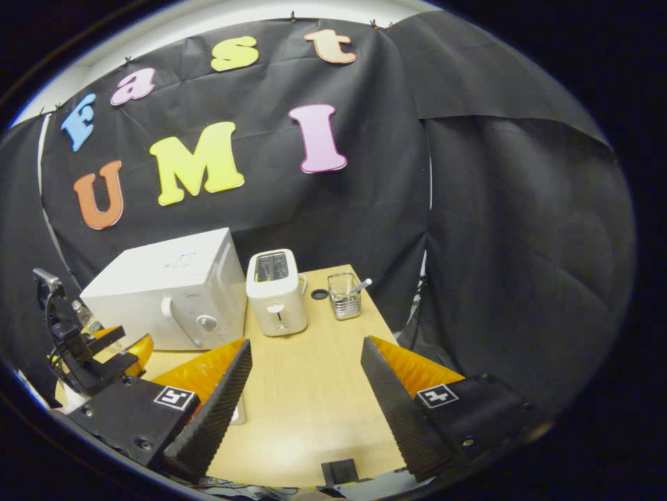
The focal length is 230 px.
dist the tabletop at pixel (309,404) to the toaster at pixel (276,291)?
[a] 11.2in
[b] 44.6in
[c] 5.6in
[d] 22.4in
a

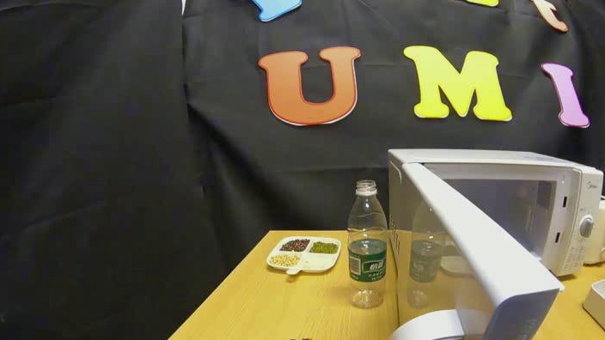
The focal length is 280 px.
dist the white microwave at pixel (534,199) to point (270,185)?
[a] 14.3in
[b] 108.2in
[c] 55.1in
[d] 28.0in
d

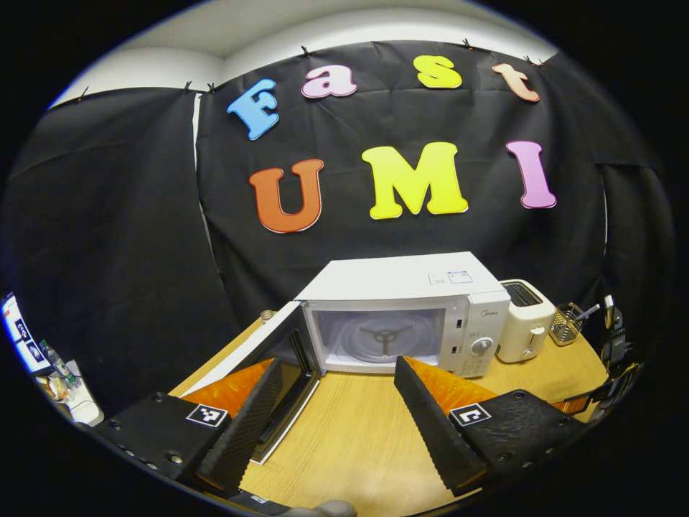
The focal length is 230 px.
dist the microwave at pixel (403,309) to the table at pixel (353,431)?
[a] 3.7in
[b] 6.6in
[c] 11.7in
c

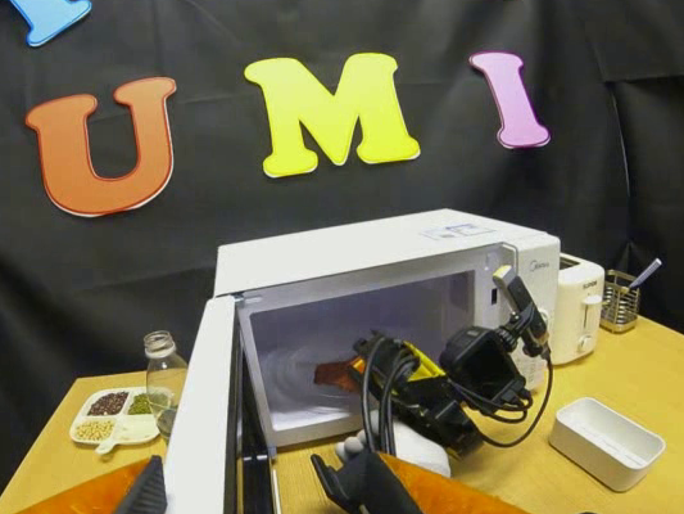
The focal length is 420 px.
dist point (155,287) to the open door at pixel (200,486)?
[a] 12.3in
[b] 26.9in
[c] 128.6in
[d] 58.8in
b

